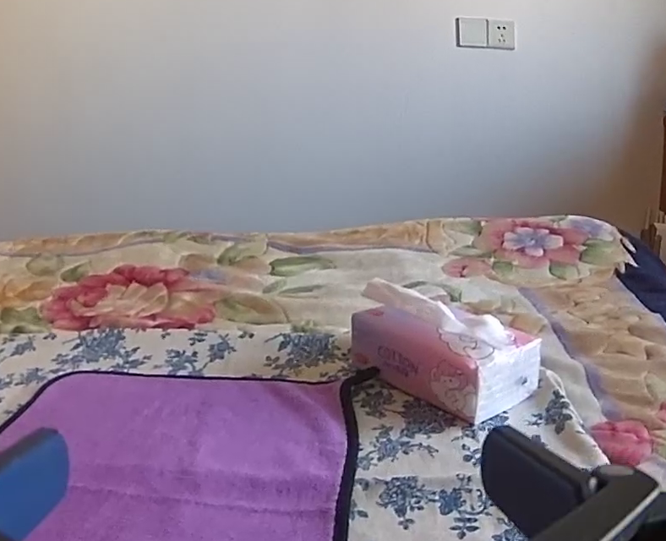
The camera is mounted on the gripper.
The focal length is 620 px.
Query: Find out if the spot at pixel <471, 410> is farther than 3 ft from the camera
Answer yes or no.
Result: No
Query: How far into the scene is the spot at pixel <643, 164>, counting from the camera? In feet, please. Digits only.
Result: 5.7
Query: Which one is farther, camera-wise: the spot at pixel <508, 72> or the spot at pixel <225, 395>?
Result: spot at pixel <508, 72>
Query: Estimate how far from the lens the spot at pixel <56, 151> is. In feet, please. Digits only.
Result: 5.8
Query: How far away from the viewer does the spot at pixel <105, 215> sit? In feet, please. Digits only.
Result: 6.0
